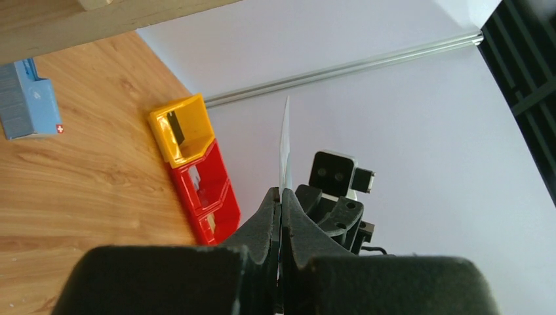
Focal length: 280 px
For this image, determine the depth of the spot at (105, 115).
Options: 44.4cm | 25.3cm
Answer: 44.4cm
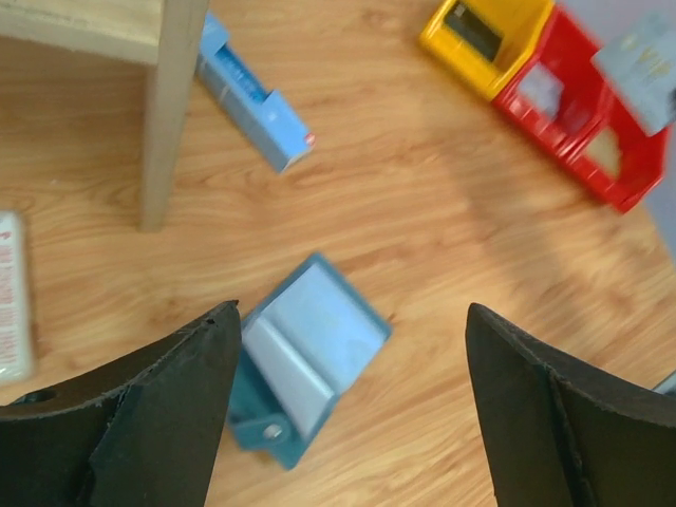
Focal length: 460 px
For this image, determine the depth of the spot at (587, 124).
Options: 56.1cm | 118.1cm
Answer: 56.1cm
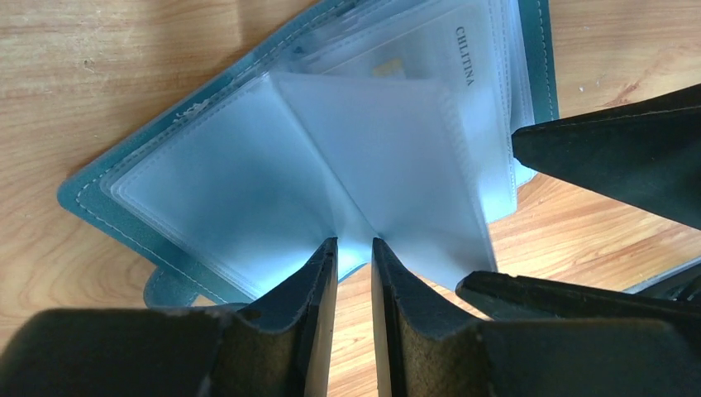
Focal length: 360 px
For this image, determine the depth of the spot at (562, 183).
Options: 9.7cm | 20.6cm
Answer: 20.6cm
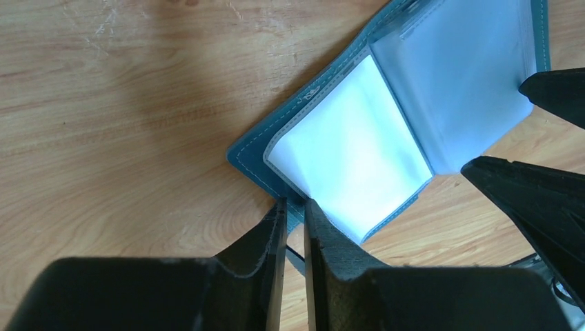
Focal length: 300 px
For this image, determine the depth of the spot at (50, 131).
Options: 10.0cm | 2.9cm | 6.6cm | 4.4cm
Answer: 10.0cm
